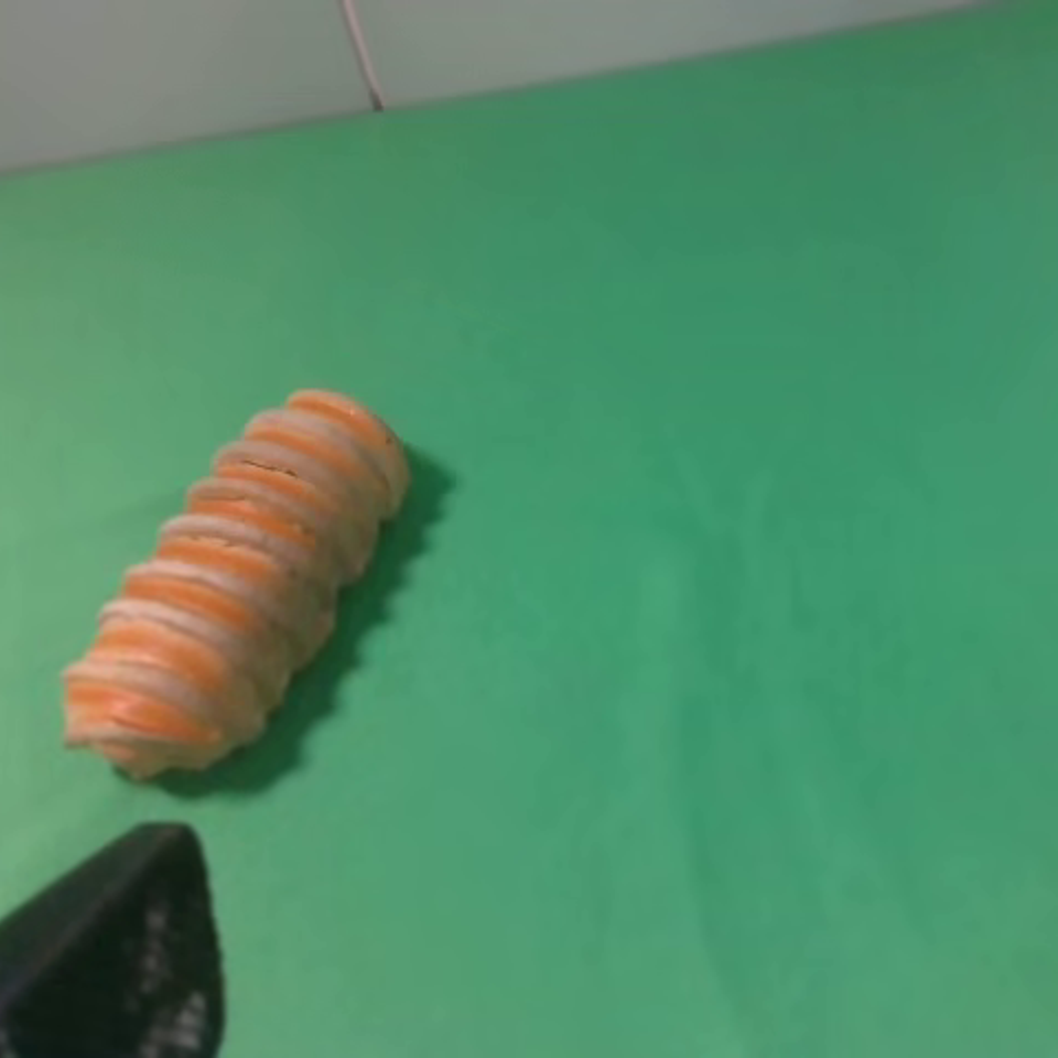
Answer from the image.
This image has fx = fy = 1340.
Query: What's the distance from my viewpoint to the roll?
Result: 41.8 centimeters
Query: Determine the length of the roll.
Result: 13.9 centimeters
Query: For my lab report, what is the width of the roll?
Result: 6.2 centimeters
